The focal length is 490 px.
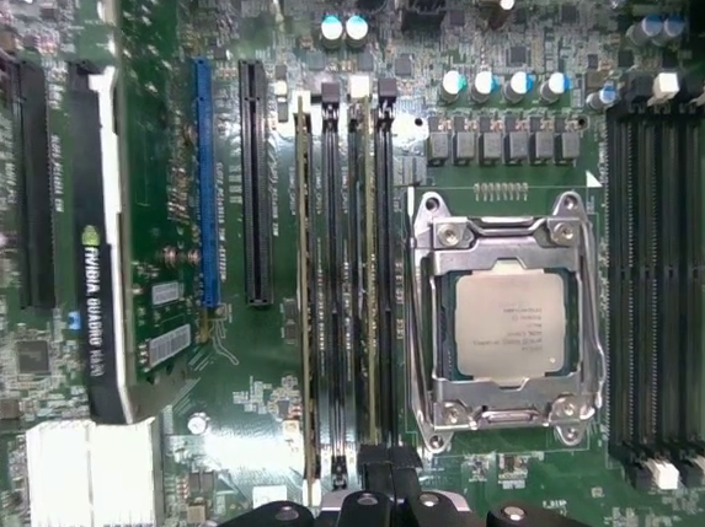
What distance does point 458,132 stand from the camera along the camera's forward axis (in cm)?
18.6

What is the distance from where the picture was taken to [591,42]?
0.20m

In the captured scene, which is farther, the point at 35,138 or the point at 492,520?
the point at 35,138

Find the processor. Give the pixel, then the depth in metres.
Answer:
[511,327], 0.186 metres

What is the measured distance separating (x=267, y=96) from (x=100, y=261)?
0.326 feet

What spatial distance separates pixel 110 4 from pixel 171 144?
0.131ft

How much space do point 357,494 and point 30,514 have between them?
14.9cm

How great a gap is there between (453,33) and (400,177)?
0.198 ft

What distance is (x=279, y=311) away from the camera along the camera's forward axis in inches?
7.42

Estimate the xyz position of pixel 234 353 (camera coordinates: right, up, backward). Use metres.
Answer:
(-0.046, -0.035, -0.188)

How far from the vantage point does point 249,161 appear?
0.18 meters

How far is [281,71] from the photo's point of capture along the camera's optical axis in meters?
0.19

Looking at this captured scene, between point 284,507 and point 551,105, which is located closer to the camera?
point 284,507

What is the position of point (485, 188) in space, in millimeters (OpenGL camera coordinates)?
(52, 29, -193)

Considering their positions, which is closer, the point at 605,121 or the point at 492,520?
the point at 492,520

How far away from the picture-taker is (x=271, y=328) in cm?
18.8

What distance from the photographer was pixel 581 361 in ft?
0.62

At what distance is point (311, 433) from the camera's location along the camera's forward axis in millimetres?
189
